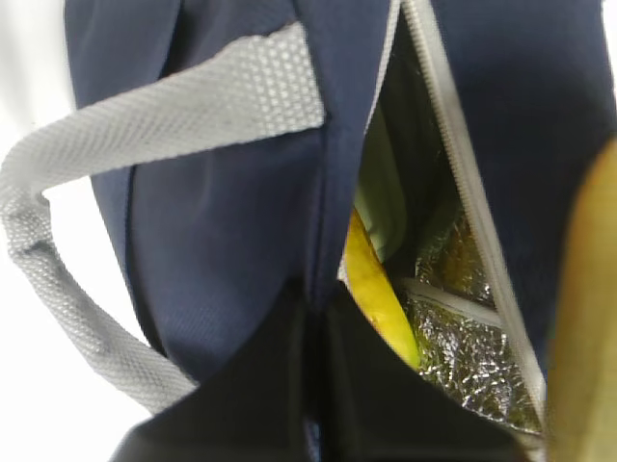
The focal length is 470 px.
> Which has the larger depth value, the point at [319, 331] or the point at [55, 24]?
The point at [55, 24].
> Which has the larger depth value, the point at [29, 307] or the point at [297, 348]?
The point at [29, 307].
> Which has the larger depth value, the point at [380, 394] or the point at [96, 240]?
The point at [96, 240].
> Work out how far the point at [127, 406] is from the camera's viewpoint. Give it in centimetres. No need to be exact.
31 cm.
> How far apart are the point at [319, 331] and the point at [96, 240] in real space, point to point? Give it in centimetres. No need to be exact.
22 cm.
